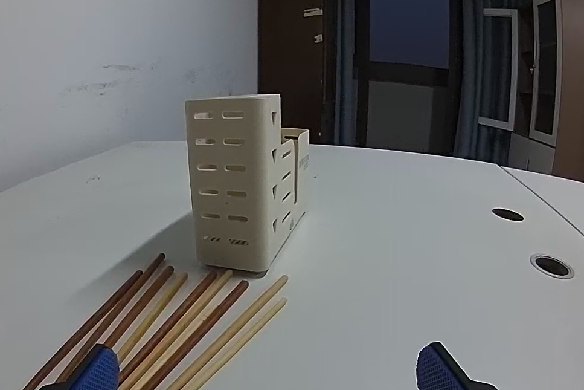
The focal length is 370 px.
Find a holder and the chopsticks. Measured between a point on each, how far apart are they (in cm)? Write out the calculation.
Holder: pixel (240, 198), depth ≈ 33.1 cm
Chopsticks: pixel (173, 346), depth ≈ 26.5 cm
Difference across the image ≈ 12.6 cm
Depth difference = 33.1 - 26.5 = 6.6 cm
Distance = √(difference across the image² + depth difference²) = √(12.6² + 6.6²) = 14.2 cm
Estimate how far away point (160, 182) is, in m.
0.701
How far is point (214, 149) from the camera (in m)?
0.318
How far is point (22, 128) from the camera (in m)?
0.809
